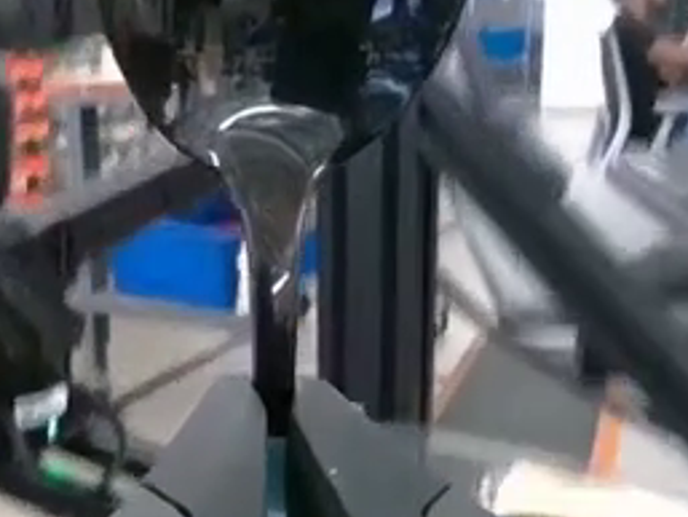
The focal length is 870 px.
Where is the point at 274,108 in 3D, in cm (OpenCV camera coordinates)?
(-0.9, -1.8, 10.3)

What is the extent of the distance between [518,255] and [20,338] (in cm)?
28.3

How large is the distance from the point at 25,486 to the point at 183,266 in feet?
6.222

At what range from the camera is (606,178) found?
102.8 cm

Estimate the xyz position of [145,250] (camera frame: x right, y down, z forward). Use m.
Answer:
(-0.552, -0.022, 2.349)

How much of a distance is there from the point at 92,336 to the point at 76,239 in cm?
206.5

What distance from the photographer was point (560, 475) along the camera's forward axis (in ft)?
1.123

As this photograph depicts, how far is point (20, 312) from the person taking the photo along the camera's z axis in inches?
17.76

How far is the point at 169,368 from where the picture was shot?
2.835 metres

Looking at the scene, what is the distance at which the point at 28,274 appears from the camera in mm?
457

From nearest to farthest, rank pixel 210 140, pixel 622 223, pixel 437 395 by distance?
pixel 210 140, pixel 437 395, pixel 622 223

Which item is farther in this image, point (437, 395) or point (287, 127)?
point (437, 395)

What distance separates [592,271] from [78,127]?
2.296 m

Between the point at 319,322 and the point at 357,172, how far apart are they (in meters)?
0.063

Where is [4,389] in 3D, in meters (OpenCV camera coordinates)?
(-0.195, 0.076, 0.471)

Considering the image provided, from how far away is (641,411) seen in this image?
30.0 cm

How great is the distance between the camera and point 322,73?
0.103 m

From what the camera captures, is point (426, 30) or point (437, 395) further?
point (437, 395)

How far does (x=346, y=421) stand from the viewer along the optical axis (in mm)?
92

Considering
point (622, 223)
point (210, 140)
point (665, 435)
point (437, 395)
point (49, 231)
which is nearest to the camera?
point (210, 140)

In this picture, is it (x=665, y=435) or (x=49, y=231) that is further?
(x=49, y=231)

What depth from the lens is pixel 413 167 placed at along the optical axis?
0.314 meters

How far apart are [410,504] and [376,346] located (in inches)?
10.32
